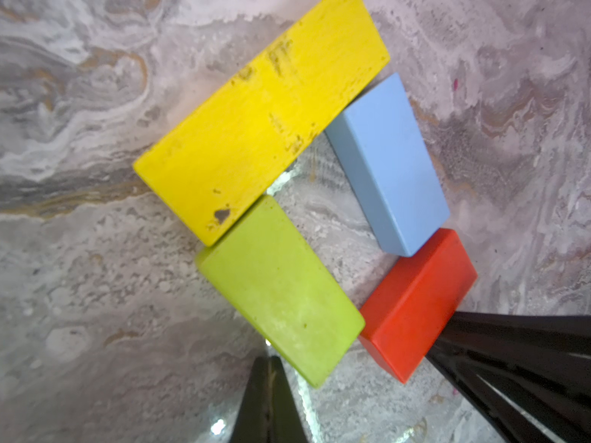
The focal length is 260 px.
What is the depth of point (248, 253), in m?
0.077
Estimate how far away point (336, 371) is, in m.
0.111
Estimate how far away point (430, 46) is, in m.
0.117
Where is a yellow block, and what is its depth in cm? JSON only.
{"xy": [213, 165], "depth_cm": 7.1}
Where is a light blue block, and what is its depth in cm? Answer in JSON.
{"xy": [375, 136], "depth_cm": 9.1}
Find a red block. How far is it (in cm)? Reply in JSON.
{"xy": [413, 302], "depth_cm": 10.4}
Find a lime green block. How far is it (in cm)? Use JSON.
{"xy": [261, 264], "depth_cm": 7.9}
